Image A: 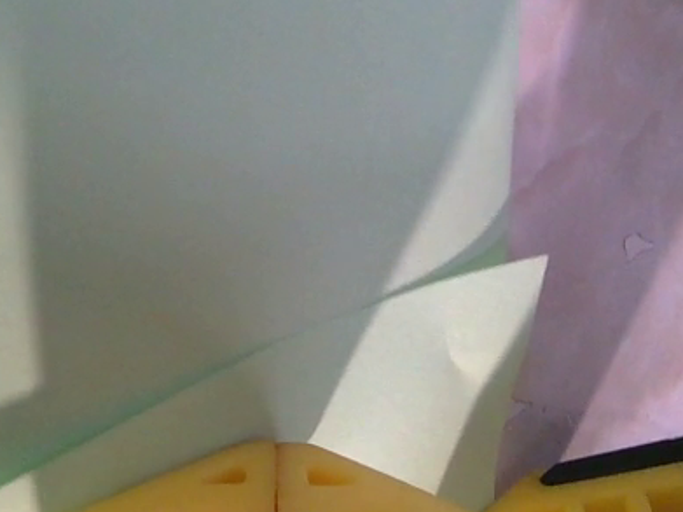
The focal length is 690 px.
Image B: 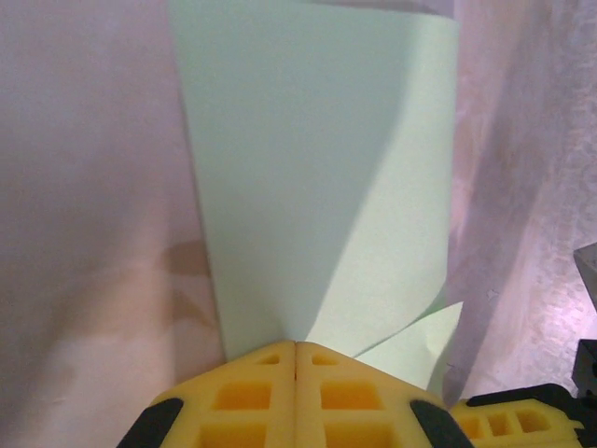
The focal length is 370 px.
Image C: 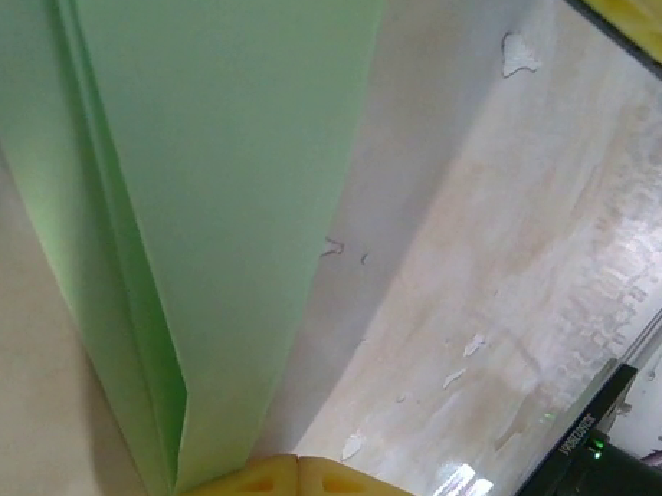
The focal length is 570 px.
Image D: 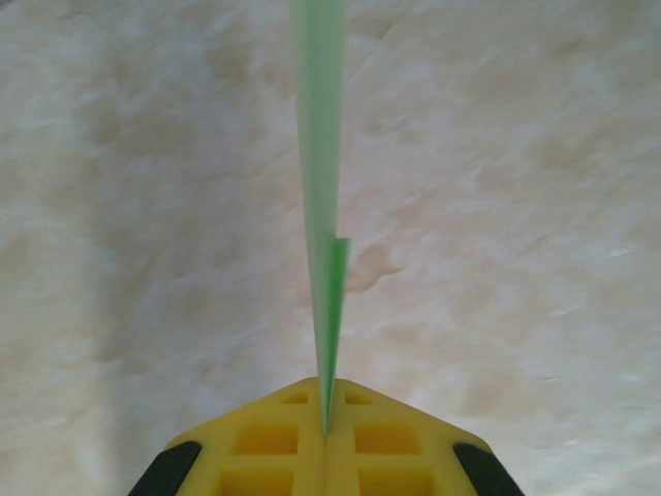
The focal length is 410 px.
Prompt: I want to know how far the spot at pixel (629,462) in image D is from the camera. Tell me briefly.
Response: About 24.3 centimeters from the camera.

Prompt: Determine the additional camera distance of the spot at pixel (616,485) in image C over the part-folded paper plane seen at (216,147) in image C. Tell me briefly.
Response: The gap is 26.9 centimeters.

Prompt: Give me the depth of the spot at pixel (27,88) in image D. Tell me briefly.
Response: Around 40.3 centimeters.

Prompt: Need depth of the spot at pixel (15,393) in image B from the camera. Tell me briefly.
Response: Roughly 5.7 centimeters from the viewpoint.

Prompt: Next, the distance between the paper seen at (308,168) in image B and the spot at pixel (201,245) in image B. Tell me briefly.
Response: It's about 3.4 centimeters.

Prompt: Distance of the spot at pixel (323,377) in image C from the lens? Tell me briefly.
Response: Somewhere near 9.3 centimeters.

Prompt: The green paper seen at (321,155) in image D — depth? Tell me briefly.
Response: The depth is 32.8 centimeters.

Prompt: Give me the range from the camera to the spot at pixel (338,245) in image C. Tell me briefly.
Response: It's roughly 8.1 centimeters from the lens.

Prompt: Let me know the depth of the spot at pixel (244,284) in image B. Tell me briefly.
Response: 8.3 centimeters from the camera.

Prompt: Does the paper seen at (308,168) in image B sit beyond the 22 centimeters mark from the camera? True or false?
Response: False.

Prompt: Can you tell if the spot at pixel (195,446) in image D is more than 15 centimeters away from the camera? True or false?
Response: False.

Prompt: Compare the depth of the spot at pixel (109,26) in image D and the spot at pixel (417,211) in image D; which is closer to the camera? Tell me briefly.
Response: The spot at pixel (417,211) in image D is nearer the lens.

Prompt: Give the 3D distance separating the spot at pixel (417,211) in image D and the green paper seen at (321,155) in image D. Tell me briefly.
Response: That's roughly 9.1 centimeters.

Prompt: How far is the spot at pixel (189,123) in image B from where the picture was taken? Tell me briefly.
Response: The depth is 7.0 centimeters.

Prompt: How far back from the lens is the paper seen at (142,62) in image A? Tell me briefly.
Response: It's roughly 6.8 centimeters from the lens.

